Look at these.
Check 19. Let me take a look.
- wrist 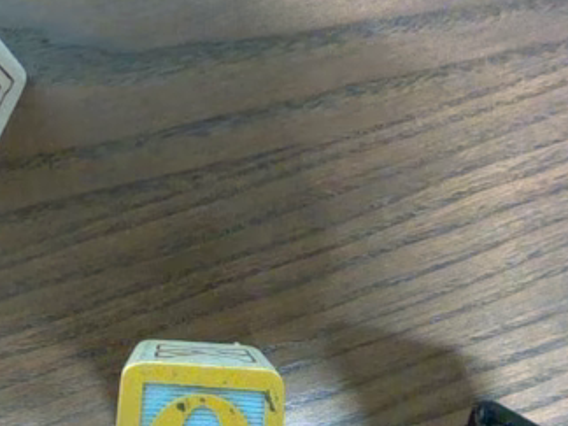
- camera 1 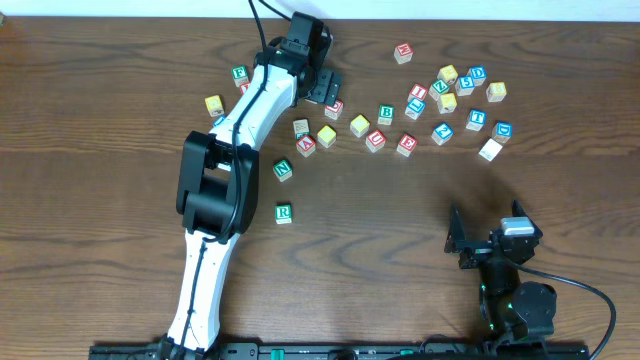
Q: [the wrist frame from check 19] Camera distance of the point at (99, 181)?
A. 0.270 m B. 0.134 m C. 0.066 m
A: B. 0.134 m
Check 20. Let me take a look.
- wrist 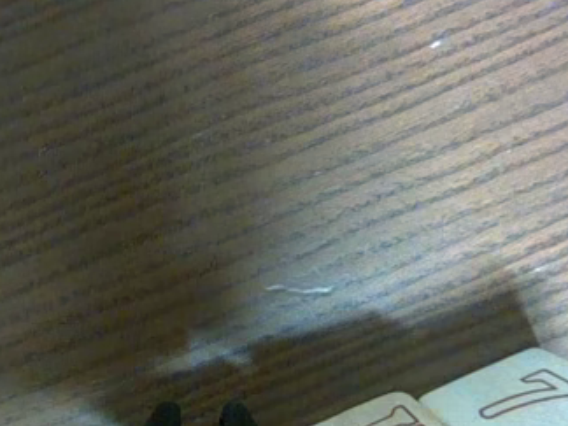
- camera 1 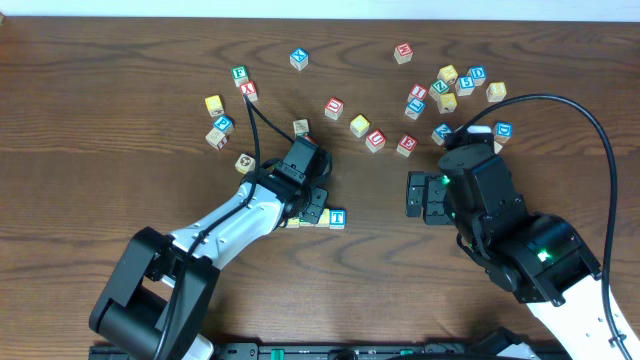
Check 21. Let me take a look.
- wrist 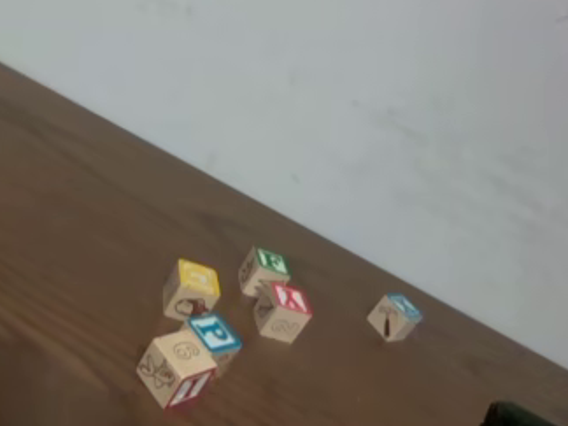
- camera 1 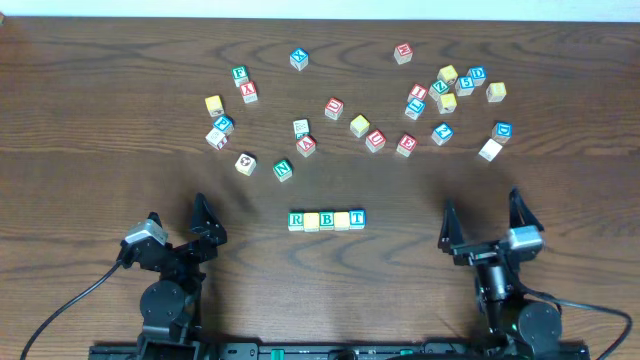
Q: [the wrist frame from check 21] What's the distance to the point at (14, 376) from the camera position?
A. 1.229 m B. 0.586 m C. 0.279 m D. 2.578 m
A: C. 0.279 m
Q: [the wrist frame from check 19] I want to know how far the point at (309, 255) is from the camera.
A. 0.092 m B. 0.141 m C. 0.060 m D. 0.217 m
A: B. 0.141 m
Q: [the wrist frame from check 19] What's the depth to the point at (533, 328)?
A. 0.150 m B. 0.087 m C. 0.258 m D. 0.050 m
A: A. 0.150 m
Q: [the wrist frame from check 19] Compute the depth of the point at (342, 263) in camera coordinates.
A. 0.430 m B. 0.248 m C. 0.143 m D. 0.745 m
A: C. 0.143 m
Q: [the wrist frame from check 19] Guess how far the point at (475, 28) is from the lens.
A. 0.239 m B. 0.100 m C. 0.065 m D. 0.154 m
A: D. 0.154 m
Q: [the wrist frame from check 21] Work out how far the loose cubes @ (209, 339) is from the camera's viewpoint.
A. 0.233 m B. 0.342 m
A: B. 0.342 m
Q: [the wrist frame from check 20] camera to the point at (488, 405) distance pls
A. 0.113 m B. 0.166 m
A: A. 0.113 m
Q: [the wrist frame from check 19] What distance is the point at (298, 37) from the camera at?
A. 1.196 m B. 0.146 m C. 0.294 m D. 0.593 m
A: B. 0.146 m
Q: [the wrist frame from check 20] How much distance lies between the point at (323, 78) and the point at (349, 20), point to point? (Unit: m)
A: 0.012 m
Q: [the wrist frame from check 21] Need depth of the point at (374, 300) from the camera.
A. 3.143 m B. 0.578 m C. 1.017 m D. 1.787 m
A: B. 0.578 m
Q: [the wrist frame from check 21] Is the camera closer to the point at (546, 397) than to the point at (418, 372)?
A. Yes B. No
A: B. No
